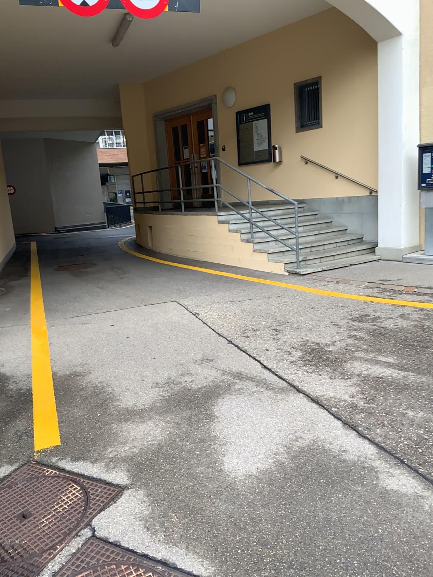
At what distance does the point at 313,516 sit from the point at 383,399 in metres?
1.26

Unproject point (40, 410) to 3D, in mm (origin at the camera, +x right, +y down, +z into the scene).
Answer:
(-1029, 754, 2820)

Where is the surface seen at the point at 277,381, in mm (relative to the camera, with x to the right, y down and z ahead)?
(466, 744, 3611)

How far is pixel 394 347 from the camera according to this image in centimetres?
411

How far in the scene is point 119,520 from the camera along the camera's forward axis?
2258 millimetres

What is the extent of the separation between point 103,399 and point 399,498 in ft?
6.86

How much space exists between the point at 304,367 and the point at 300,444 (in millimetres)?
1075

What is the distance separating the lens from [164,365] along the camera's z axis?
4039 millimetres

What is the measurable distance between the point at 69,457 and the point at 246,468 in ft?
3.40

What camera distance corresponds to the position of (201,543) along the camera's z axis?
209 centimetres

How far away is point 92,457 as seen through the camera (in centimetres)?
279

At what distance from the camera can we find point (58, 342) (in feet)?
15.4

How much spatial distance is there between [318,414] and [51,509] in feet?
5.46

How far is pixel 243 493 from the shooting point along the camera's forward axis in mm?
2389

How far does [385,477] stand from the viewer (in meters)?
2.44

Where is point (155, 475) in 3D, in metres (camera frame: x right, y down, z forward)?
(-0.32, 1.04, 2.58)

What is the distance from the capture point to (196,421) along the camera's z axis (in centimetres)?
311
